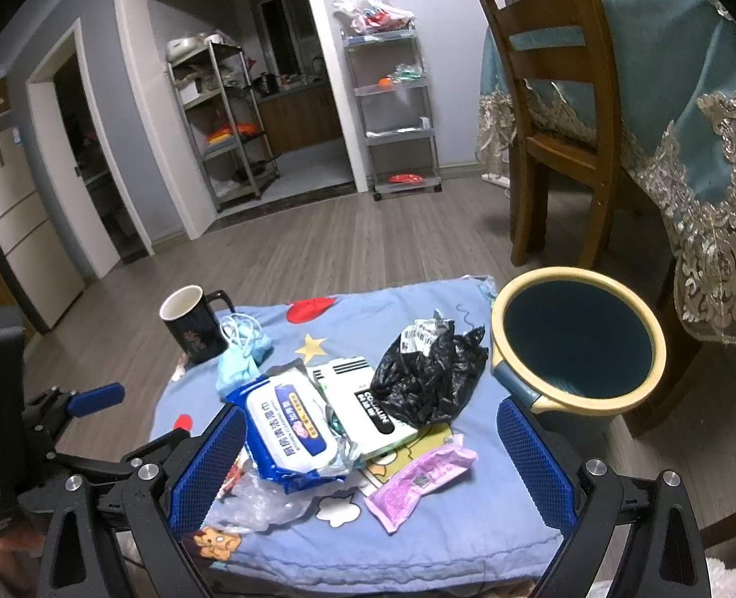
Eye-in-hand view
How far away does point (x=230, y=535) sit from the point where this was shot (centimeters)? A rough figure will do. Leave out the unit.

23

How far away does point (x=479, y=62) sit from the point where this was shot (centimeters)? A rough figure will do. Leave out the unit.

119

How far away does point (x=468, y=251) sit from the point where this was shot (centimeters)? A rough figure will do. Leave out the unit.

100

